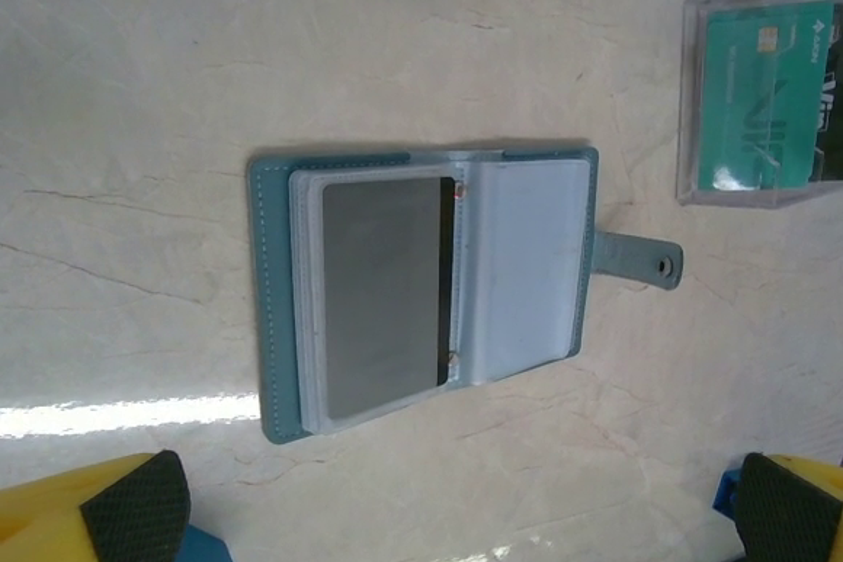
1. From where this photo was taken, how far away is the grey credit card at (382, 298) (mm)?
approx. 208 mm
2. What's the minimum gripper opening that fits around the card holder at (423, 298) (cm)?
approx. 9.9 cm
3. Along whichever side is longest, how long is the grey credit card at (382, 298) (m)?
approx. 0.086 m
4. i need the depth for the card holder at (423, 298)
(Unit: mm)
approx. 219 mm
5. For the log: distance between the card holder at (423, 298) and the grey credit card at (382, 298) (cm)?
approx. 1.8 cm
